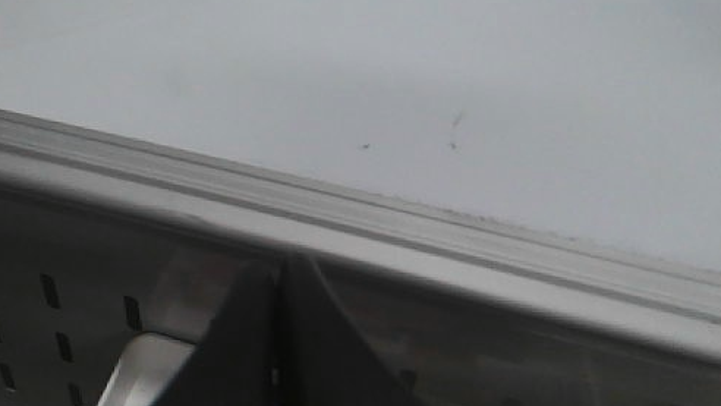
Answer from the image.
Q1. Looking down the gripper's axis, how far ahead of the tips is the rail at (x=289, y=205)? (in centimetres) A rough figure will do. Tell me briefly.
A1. 10 cm forward.

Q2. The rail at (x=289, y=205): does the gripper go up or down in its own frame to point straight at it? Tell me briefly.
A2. It's down.

